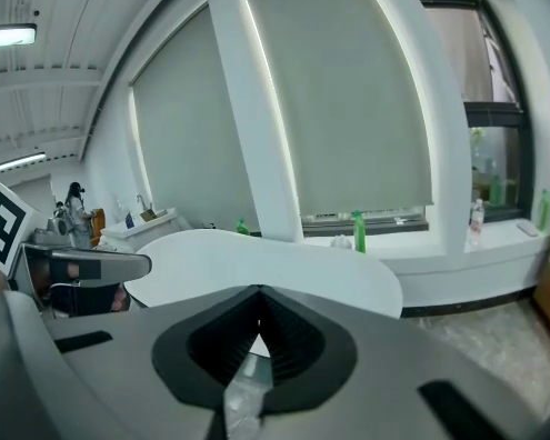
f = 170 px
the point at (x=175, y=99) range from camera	1103 millimeters
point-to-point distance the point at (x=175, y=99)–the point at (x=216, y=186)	897 millimeters
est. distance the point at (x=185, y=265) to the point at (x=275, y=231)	660 millimeters
